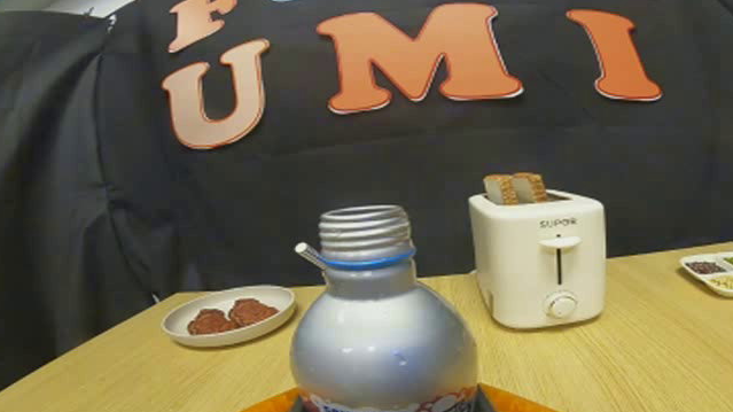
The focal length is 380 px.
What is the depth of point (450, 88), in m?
0.631
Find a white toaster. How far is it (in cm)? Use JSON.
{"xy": [562, 284], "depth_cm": 34.3}
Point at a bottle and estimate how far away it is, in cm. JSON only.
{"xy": [384, 358], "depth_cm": 10.6}
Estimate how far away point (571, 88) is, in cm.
57.1
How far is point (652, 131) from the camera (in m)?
0.554
